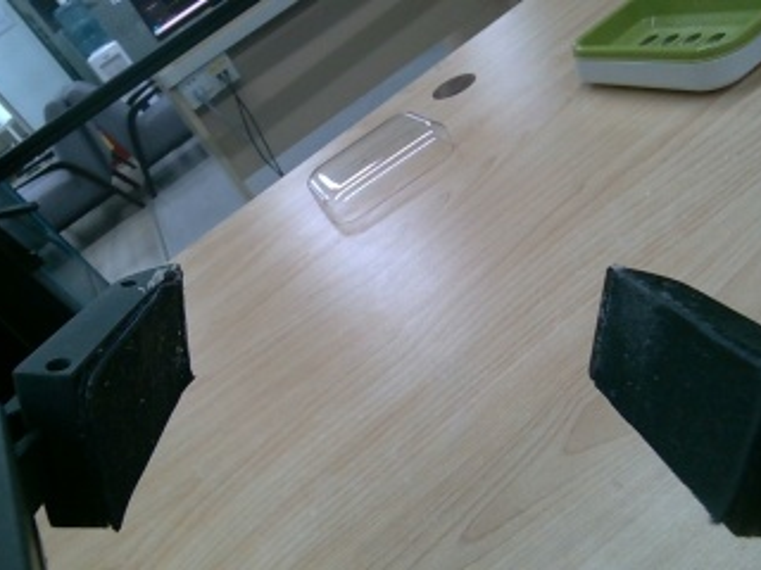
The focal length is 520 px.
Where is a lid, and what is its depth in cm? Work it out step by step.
Location: (381, 169)
Edge pixels: (321, 205), (441, 123)
Span in the image = sqrt((441 - 321)^2 + (205 - 123)^2) = 145 px
Real span ≈ 13.5 cm
Depth = focal length * real span / span in the image = 520 * 13.5 / 145 = 48.4 cm
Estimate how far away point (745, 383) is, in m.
0.066
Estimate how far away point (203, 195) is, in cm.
282.0
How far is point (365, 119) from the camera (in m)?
0.629
